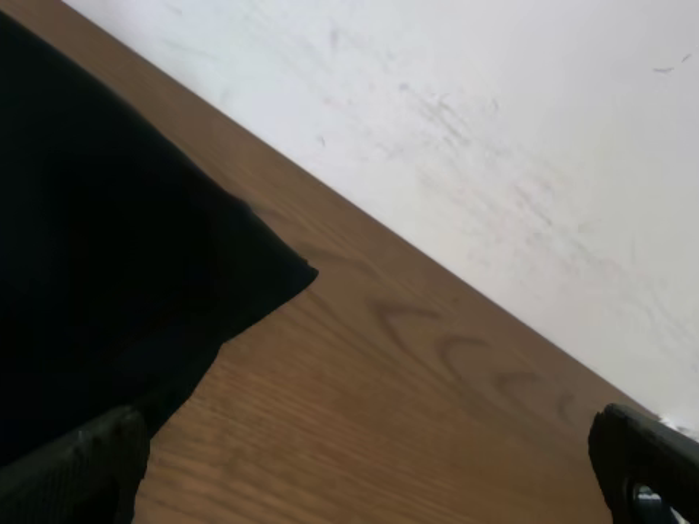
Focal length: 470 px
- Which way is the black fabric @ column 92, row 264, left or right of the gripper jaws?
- left
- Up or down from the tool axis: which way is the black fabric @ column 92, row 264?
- down
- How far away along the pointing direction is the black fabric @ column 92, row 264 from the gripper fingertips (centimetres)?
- 14.6 centimetres
